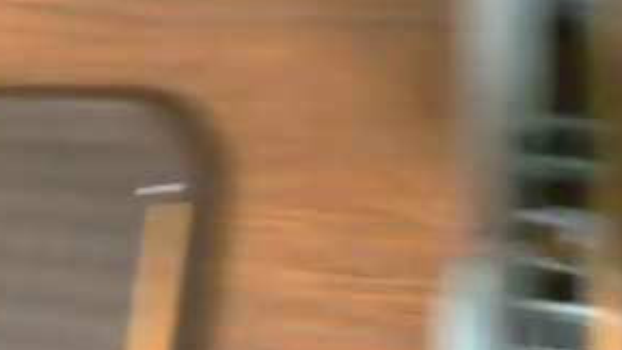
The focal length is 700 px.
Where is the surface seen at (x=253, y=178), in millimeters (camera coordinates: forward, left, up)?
(297, 25, -1)

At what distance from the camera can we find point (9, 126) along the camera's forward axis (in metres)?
0.32

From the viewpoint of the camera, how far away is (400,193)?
0.29m

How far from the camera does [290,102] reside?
0.30m

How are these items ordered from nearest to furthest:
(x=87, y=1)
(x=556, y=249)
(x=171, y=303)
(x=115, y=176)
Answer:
(x=556, y=249) < (x=171, y=303) < (x=115, y=176) < (x=87, y=1)

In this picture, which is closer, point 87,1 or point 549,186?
point 549,186

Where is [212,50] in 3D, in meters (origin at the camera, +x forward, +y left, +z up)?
(0.316, 0.045, 0.057)

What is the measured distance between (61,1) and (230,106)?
0.11 m

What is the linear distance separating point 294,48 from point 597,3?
11.8 centimetres

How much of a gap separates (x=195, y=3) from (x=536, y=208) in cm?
17.4

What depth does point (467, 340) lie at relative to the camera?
0.19m

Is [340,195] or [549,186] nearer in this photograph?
[549,186]

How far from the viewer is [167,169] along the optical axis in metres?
0.30

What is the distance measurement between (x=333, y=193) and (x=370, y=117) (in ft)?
0.12

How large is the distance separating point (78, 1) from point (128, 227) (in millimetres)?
122

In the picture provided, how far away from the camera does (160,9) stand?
327mm

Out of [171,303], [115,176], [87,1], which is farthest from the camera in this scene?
[87,1]

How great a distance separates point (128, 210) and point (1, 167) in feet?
0.24

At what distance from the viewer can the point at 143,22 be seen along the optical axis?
0.33 metres

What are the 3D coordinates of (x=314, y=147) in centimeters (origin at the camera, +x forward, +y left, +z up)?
(29.6, 0.0, 1.1)

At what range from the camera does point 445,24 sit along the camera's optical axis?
0.30 metres

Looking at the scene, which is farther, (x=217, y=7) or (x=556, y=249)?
(x=217, y=7)

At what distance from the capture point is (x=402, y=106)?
0.967ft
